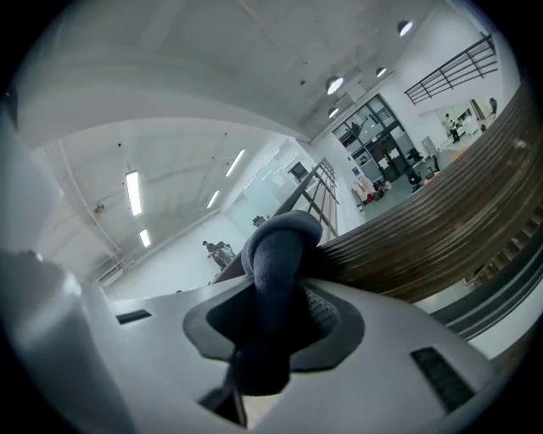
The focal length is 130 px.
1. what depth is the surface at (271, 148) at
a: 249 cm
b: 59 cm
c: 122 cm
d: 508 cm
d
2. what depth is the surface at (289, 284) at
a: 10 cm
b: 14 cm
a
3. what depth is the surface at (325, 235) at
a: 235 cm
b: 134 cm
b
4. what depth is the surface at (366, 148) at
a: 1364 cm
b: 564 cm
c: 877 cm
b
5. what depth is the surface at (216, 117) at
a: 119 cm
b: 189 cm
a
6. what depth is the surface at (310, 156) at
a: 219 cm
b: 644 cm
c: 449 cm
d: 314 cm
c
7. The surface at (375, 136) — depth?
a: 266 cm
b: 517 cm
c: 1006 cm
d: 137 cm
b
